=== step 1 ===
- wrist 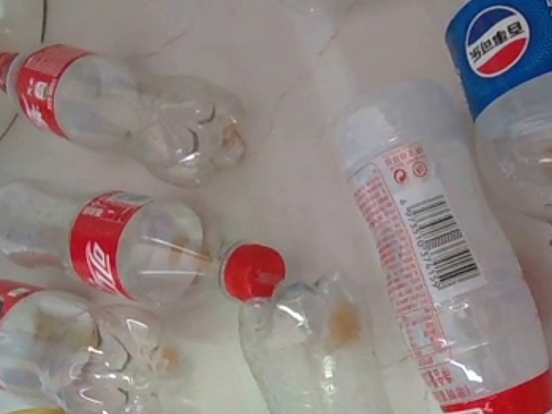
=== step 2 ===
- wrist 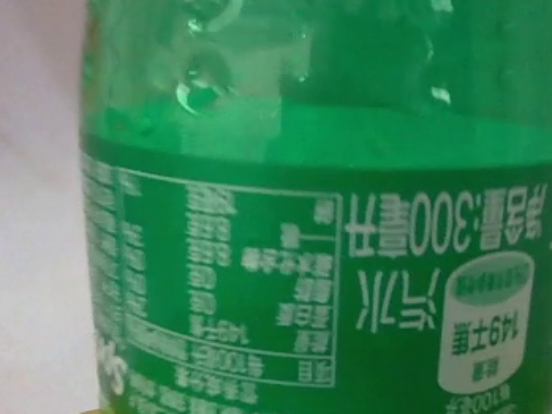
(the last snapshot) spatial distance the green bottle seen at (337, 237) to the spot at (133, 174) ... 2 cm
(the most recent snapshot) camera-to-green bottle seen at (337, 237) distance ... 6 cm
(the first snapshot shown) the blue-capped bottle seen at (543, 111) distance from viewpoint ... 21 cm
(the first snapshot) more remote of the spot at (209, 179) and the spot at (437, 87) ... The spot at (209, 179)
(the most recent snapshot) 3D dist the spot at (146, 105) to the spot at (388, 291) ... 3 cm
